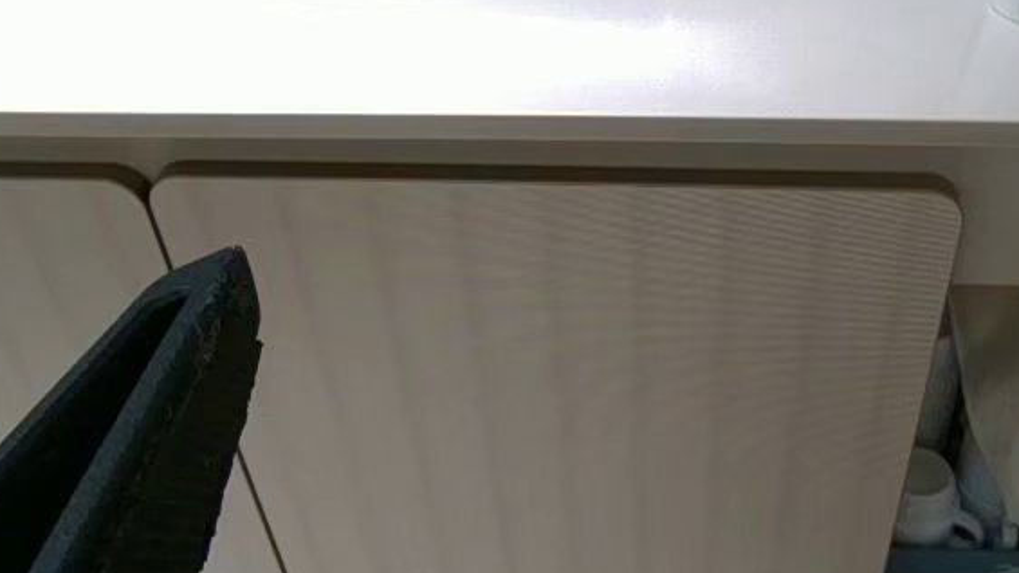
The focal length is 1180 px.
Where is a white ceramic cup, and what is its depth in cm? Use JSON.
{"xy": [933, 521], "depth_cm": 91.6}
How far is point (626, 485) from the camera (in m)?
0.727
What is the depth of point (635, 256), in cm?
60.3
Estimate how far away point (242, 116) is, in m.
0.568
